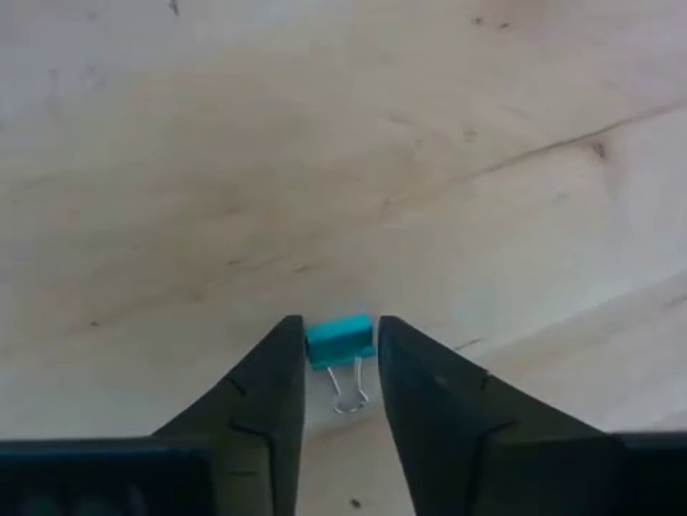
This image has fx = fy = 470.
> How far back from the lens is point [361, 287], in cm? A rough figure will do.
That's 11 centimeters.
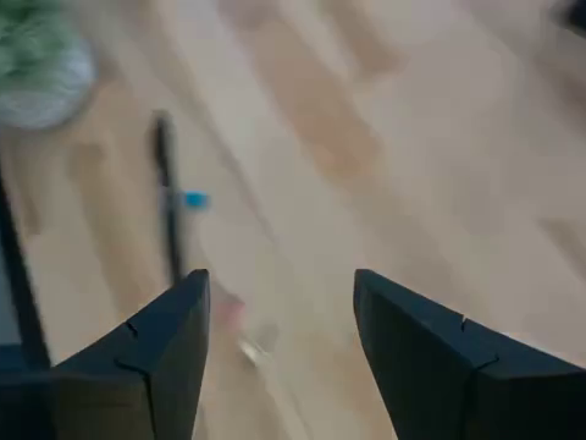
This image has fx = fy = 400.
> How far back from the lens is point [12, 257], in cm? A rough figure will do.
That's 30 centimeters.
